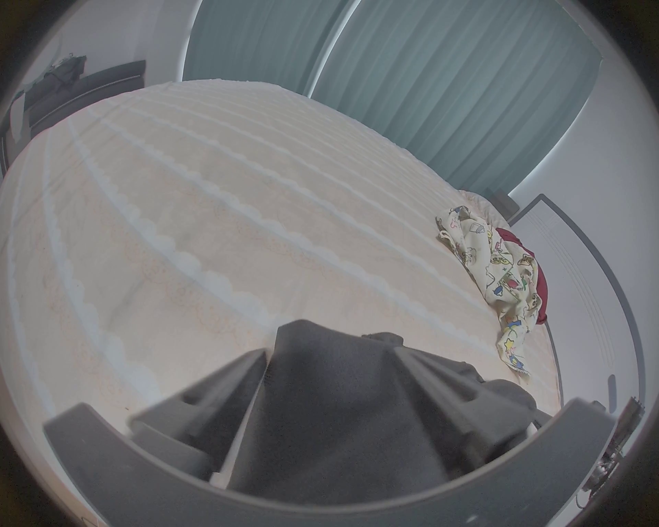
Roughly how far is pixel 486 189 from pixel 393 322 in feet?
5.88

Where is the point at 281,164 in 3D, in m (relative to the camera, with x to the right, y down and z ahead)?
(-0.068, -0.143, 0.231)

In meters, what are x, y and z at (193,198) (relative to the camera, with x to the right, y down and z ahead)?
(-0.129, -0.062, 0.139)

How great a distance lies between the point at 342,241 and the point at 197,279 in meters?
0.14

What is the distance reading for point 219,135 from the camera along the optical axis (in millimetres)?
219

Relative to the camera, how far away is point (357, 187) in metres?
0.28

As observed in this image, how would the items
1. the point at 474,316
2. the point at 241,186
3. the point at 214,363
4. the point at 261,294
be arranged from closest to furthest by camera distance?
1. the point at 214,363
2. the point at 261,294
3. the point at 241,186
4. the point at 474,316

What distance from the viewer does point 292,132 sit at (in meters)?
0.33

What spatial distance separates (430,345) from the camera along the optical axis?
0.15m

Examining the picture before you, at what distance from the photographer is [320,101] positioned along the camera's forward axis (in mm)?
1066

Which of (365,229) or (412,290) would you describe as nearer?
(412,290)

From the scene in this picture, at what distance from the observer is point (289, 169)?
0.23 meters

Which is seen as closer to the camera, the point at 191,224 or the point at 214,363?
the point at 214,363

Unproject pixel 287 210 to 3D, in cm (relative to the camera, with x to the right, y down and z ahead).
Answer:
(-4.3, -5.6, 18.0)

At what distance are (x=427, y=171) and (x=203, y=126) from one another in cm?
93.4

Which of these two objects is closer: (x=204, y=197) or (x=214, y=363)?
(x=214, y=363)

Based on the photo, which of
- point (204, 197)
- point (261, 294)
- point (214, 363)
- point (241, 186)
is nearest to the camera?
point (214, 363)

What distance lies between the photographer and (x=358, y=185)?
28.8 cm

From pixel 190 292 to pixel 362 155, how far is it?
1.542 ft

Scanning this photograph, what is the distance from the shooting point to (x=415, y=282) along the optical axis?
199mm

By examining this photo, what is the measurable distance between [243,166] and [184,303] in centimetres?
17.9

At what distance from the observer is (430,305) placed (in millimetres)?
188

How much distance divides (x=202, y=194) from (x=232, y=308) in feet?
0.40
